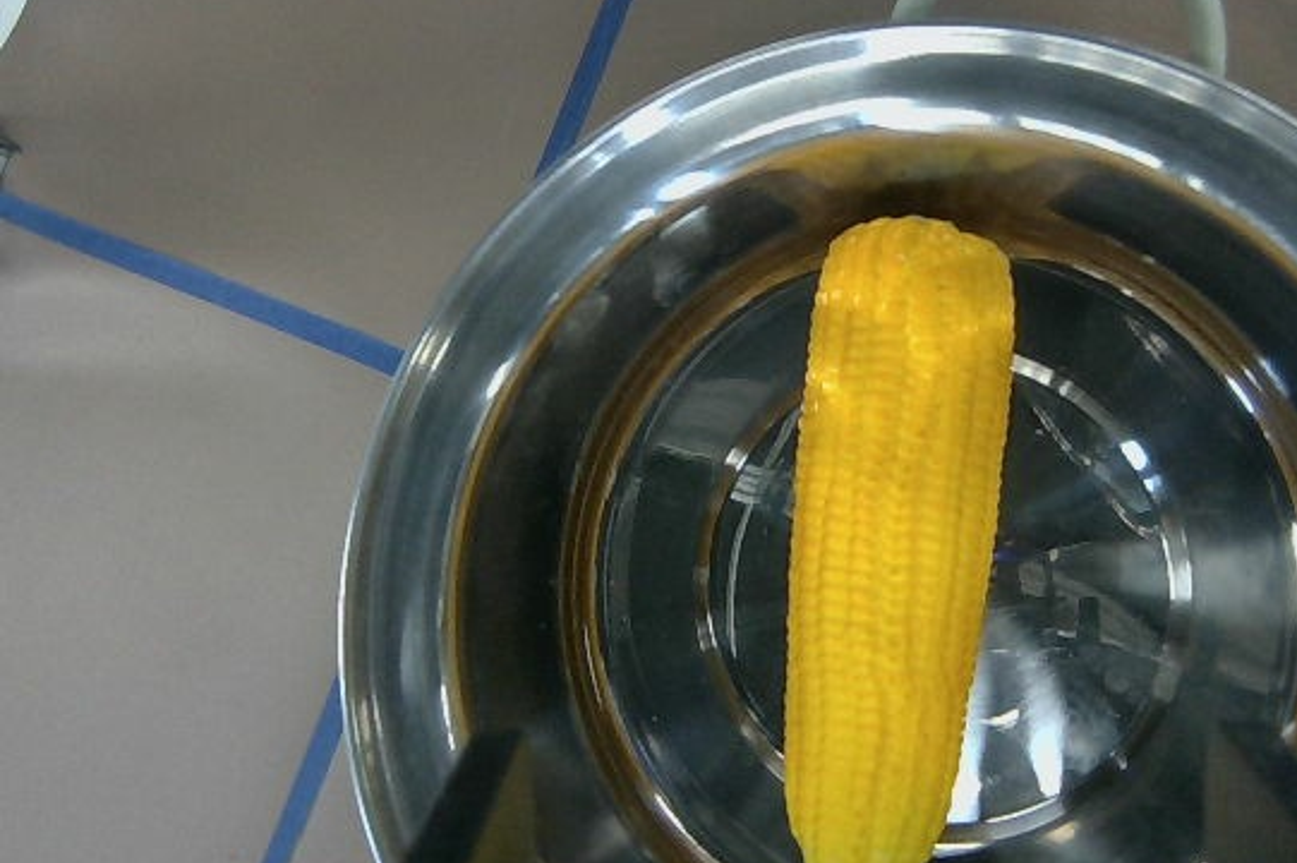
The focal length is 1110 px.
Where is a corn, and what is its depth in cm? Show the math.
Location: (902, 423)
Opposite edges: (792, 563), (985, 583)
Apparent size = √((985 - 792)² + (583 - 563)²) = 194 px
Real size ≈ 4.6 cm
Depth = focal length · real size / apparent size = 1110 · 4.6 / 194 = 26.3 cm
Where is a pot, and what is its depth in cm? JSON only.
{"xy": [1271, 480], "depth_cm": 26.6}
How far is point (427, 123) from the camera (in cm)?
39.6
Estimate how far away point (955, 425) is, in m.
0.258
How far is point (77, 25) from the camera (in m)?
0.430
